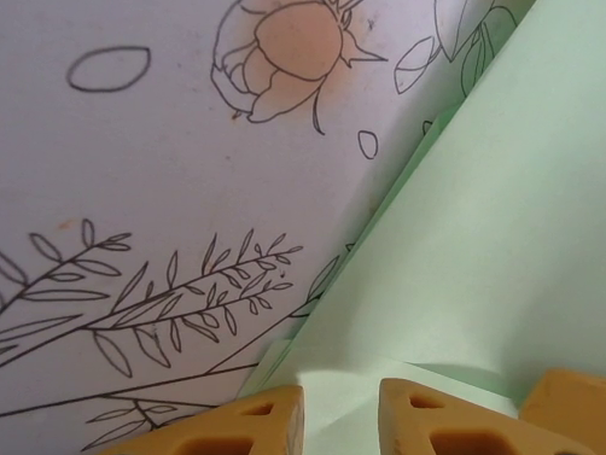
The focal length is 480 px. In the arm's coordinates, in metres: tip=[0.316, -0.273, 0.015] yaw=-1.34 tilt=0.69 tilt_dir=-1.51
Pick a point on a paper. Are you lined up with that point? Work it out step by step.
Paper: pixel (502, 268)
Going straight down, the gripper lands at: (325, 390)
Offset right in the picture ~ 0.050 m
Offset up in the picture ~ 0.010 m
Picture right, in the arm's axes = (cos(yaw), sin(yaw)) = (cos(-1.34), sin(-1.34)) = (0.229, -0.973)
Picture up, in the arm's axes = (-sin(yaw), cos(yaw)) = (0.973, 0.229)
Move = offset right * picture right + offset up * picture up = 0.050 * (0.229, -0.973) + 0.010 * (0.973, 0.229) = (0.021, -0.046) m
Target = tip + move = (0.316, -0.273) + (0.021, -0.046) = (0.337, -0.319) m
Length of the move = sqrt(0.021**2 + (-0.046)**2) = 0.051 m
Lined up (within 0.02 m)? 0.051 >= 0.02, so no
